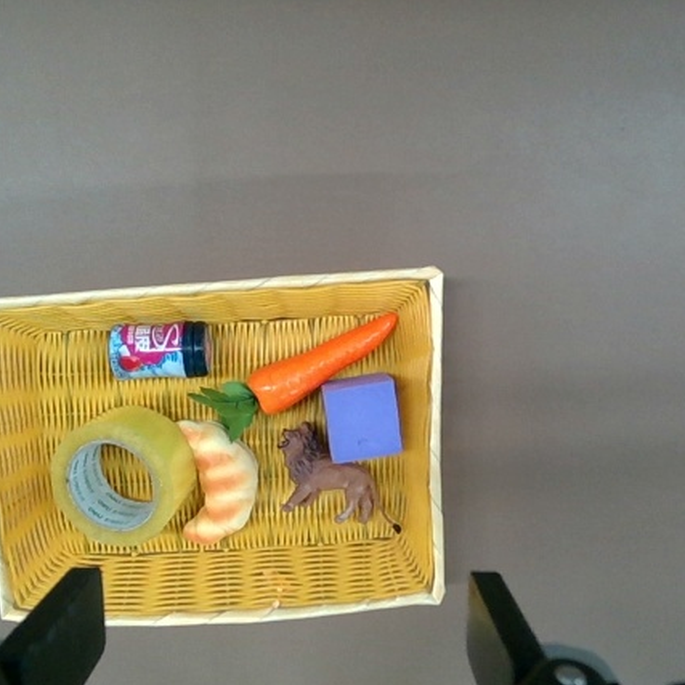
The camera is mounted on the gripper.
### How much more must the gripper move forward for its fingers to be level with the tape @ (113, 518) (centimeters)? Round it.
Moving straight along its axis, the tool tip reaches the level of the tape @ (113, 518) after 36cm.

### Is the croissant @ (226, 466) left or right of the robot hand?
To bring the tool in line with the croissant @ (226, 466), nudge it left.

### Test item: indicate whether the tape @ (113, 518) is located left or right of the gripper.
Measured against the claw, the tape @ (113, 518) lies left.

